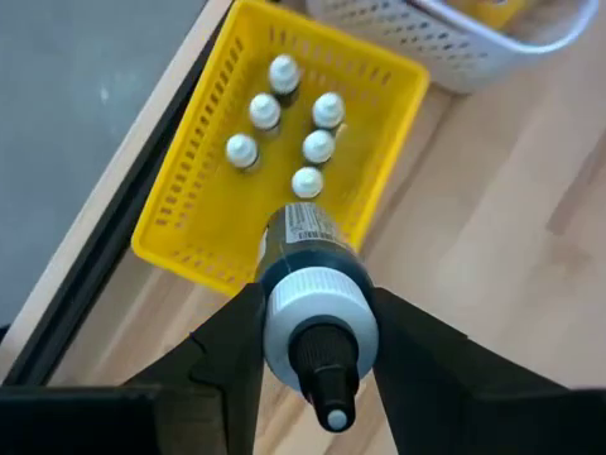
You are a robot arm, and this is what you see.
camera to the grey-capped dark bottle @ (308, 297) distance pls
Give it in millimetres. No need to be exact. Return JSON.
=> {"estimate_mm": 90}
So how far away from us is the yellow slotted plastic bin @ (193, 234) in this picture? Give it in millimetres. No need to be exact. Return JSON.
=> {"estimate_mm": 268}
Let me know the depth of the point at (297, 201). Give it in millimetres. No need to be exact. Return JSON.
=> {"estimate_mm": 273}
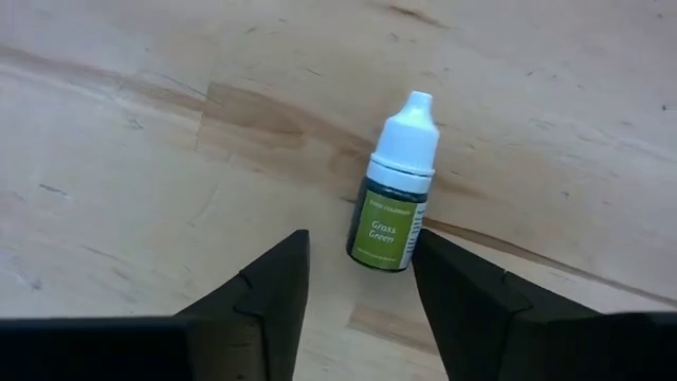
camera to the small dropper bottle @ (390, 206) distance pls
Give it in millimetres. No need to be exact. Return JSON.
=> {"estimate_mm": 90}
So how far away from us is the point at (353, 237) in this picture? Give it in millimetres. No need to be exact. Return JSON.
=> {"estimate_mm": 94}
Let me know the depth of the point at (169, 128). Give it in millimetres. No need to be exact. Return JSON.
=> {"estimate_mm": 106}
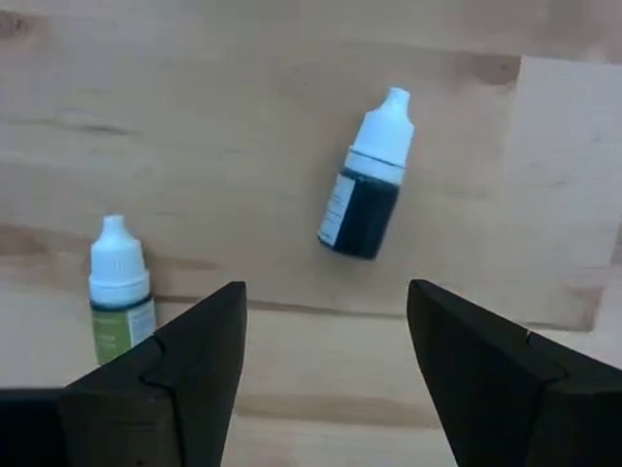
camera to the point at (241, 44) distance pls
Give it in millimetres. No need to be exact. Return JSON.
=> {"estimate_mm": 122}
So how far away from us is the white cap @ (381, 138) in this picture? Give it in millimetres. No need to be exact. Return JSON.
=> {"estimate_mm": 116}
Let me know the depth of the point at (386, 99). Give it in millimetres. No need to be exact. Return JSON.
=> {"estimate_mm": 123}
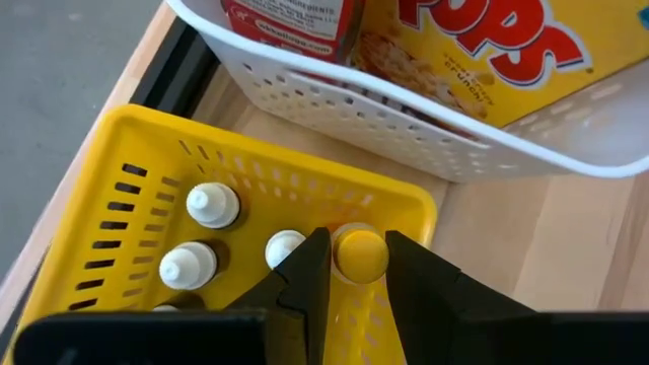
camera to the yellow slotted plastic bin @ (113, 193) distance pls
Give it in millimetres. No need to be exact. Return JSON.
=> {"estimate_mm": 116}
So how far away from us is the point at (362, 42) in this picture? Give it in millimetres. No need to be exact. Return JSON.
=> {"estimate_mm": 147}
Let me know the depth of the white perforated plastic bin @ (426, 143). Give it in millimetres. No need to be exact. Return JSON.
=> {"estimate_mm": 111}
